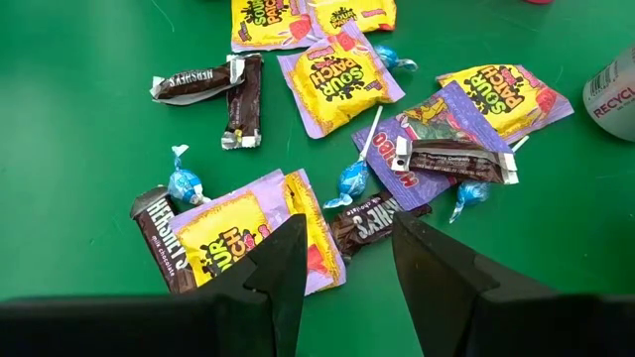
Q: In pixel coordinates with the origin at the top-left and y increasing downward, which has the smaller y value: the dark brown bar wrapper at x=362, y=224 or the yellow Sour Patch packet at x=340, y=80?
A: The yellow Sour Patch packet.
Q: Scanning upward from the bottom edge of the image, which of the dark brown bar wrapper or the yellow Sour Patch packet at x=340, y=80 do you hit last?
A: The yellow Sour Patch packet.
